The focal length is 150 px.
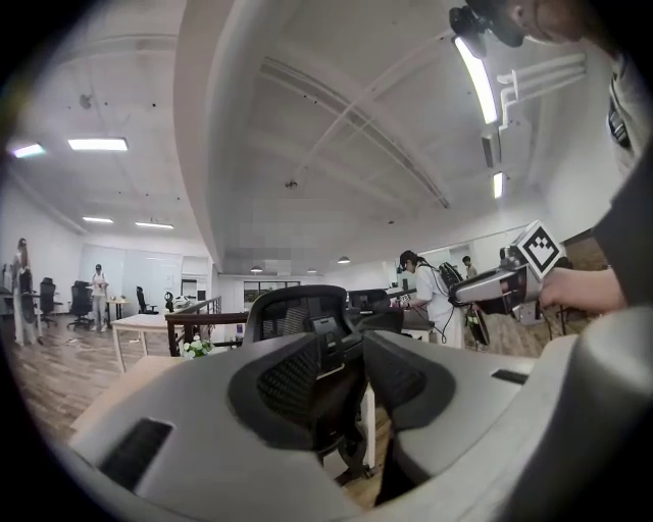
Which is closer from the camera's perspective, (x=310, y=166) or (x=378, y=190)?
(x=310, y=166)

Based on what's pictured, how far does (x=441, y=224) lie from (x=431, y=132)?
10.720 feet

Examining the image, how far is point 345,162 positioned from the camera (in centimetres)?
267.1

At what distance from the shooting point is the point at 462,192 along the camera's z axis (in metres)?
3.304

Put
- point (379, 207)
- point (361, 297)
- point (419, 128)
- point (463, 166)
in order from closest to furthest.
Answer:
1. point (361, 297)
2. point (419, 128)
3. point (463, 166)
4. point (379, 207)

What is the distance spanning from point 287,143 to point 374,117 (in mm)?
1393

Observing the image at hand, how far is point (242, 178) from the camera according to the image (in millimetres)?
2698

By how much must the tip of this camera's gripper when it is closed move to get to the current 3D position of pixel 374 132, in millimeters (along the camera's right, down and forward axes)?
(630, -1985, 1805)

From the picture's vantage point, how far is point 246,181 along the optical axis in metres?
2.799

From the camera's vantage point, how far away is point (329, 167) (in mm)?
2771

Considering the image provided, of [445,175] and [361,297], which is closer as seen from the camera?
[361,297]

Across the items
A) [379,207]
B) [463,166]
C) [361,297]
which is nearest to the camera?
[361,297]

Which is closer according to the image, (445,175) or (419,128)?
(419,128)

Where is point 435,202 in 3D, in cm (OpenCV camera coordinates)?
(312.3, -171.6, 405.8)

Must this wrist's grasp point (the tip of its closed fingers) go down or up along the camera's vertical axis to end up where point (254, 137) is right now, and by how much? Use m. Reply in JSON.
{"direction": "up", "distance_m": 1.930}

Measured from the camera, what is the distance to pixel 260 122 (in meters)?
1.643

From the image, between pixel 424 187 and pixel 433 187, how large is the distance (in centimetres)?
21.1

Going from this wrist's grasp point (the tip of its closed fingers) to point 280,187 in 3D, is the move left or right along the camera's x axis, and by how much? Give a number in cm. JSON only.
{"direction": "left", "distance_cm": 118.6}

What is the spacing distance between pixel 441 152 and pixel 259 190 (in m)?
3.824

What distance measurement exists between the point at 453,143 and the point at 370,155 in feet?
5.092

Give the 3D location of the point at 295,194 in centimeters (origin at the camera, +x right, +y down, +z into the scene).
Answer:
(-89.8, -153.3, 345.7)

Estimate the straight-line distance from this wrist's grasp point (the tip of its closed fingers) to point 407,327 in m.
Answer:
1.548

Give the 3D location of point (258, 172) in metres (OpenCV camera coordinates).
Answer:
(-1.465, -1.688, 2.631)

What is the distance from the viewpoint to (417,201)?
4033mm

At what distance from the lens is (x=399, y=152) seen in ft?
7.556

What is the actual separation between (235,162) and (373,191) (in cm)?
310.8

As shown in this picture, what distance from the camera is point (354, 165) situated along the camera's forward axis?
2.753 metres
